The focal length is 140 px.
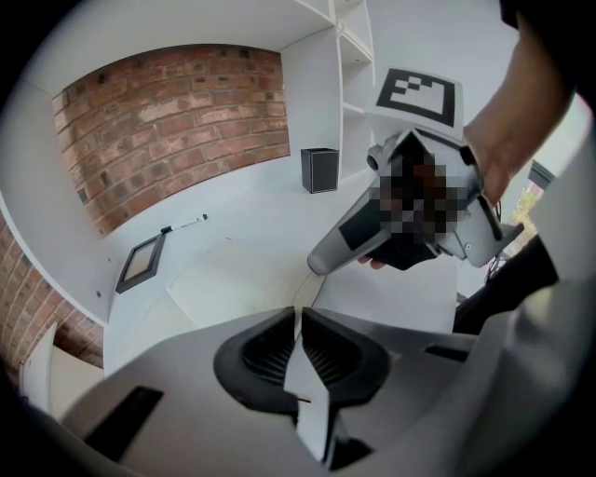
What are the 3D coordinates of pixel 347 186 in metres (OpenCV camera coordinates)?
(0.170, -0.177, 0.444)

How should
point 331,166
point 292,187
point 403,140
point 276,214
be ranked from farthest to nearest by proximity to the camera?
point 292,187 > point 331,166 > point 276,214 > point 403,140

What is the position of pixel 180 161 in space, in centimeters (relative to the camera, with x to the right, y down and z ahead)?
(-37.0, -24.5, 33.5)

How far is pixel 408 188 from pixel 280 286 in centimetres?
17.5

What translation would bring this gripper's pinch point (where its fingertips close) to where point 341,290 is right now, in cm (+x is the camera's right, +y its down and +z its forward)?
(5.0, 1.4, 6.5)

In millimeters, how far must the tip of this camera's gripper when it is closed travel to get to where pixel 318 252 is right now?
44

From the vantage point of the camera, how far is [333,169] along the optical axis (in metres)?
0.37

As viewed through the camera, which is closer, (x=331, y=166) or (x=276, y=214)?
(x=276, y=214)

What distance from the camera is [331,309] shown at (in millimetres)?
156

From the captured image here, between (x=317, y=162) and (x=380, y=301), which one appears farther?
(x=317, y=162)

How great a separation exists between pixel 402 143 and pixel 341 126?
1.295 feet

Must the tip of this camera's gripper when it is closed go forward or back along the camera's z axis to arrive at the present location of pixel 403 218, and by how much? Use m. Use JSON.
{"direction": "back", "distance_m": 0.030}

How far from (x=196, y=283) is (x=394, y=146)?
28.3 centimetres

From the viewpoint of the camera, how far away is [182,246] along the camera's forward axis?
0.26 meters

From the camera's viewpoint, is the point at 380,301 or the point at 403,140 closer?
the point at 403,140

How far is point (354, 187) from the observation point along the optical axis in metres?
0.44

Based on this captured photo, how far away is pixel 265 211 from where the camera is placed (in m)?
0.35

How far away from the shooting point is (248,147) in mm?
473

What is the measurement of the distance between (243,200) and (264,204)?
0.09 meters

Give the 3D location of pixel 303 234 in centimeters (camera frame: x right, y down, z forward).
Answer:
(1.1, -0.9, 26.9)

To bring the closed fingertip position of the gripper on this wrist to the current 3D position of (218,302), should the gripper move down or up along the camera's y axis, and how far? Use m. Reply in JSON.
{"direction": "down", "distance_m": 0.033}

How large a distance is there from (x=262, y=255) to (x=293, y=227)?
9.2cm

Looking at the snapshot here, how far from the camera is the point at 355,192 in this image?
0.41 meters

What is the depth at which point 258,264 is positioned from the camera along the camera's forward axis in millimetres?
218

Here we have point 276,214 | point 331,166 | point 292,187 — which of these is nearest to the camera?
point 276,214

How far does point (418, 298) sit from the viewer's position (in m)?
0.15

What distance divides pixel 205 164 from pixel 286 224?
14.98 inches
